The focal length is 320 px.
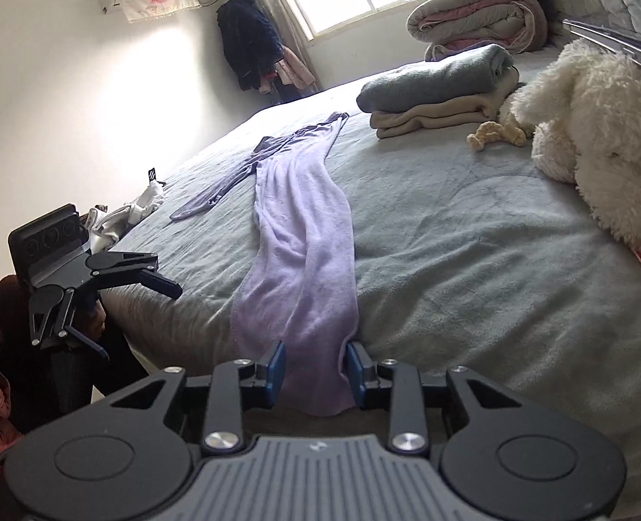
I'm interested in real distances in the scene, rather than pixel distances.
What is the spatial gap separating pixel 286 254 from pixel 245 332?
0.211 ft

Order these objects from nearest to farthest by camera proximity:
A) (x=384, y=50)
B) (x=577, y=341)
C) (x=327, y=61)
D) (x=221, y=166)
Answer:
(x=577, y=341) < (x=221, y=166) < (x=384, y=50) < (x=327, y=61)

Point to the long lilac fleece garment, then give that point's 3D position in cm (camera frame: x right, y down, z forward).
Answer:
(309, 262), at (-0.7, 0.1, 20.2)

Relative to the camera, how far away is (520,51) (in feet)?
2.294

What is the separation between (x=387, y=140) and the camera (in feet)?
1.341

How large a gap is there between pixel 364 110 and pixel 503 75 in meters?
0.224

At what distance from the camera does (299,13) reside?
2396mm

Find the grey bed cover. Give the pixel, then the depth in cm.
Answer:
[463,253], 15.8 cm

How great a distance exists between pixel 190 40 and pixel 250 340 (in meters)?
3.149

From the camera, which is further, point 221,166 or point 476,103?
point 221,166

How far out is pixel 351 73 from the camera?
8.455 feet

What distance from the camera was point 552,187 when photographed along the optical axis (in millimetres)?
169

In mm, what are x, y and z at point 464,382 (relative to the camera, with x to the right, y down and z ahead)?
(39, 33, 76)

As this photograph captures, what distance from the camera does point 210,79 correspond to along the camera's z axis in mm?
2477

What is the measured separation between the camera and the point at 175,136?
2.264 metres

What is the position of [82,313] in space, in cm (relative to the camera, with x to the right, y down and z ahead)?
(-24.8, 5.3, 26.0)

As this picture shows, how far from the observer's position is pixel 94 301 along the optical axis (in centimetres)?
27.4

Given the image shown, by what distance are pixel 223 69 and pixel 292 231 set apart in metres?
3.078

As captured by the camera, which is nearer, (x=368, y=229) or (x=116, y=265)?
(x=368, y=229)
